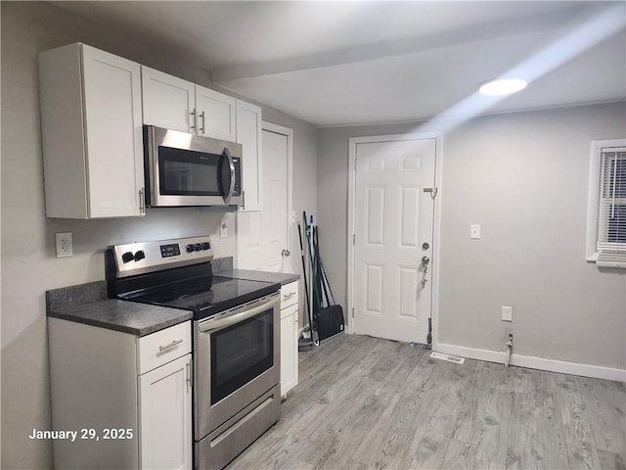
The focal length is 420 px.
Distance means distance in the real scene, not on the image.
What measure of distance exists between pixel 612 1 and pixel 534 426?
2341 millimetres

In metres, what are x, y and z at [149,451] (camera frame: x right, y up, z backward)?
(-0.70, -0.93, -1.80)

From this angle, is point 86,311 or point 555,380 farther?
point 555,380

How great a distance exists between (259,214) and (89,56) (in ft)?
6.12

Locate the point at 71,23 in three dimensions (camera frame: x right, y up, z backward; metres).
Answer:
(-1.16, 1.02, -2.03)

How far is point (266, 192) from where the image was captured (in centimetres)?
361

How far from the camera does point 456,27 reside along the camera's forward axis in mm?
2080

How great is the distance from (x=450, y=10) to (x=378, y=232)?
2511 mm

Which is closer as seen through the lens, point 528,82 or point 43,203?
point 43,203

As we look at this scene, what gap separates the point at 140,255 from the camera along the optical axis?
2295 mm

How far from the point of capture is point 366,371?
3465mm

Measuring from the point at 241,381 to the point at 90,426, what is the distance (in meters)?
0.73

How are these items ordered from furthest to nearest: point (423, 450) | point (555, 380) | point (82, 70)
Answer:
point (555, 380) → point (423, 450) → point (82, 70)

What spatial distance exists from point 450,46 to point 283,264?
236 centimetres

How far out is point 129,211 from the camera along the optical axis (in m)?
2.02

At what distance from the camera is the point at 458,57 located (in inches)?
89.2

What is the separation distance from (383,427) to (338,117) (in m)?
2.63

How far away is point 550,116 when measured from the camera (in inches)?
134

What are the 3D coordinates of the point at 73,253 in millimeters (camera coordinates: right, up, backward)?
(-1160, -88, -2043)

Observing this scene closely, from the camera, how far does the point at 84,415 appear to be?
1.89 metres

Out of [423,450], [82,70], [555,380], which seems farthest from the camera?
[555,380]

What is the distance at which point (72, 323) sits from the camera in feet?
6.19

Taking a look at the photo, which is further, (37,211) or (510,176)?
(510,176)
